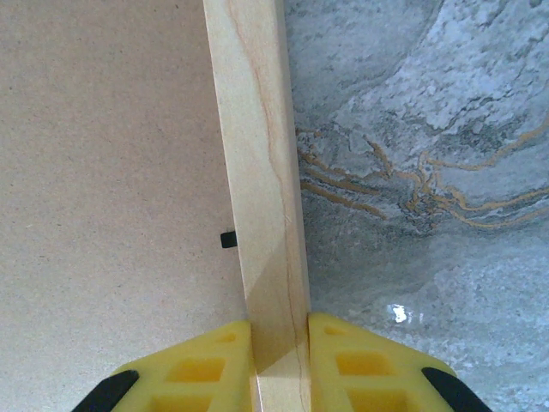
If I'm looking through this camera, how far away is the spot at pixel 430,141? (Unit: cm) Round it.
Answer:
I'd estimate 8cm.
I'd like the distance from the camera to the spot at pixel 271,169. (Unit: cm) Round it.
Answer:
Around 8cm.
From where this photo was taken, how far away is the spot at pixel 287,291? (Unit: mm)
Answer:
Looks like 86mm.
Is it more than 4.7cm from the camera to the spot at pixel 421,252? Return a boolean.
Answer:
true
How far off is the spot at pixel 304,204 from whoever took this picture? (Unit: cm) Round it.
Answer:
The spot at pixel 304,204 sits about 9cm away.
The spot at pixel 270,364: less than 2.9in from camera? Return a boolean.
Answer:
false
